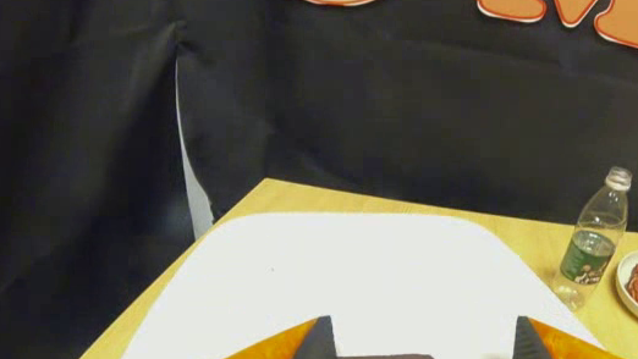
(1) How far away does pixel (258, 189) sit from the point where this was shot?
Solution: 78.1 centimeters
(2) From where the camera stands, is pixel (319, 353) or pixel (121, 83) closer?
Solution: pixel (319, 353)
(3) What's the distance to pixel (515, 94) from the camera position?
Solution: 60.5 centimeters
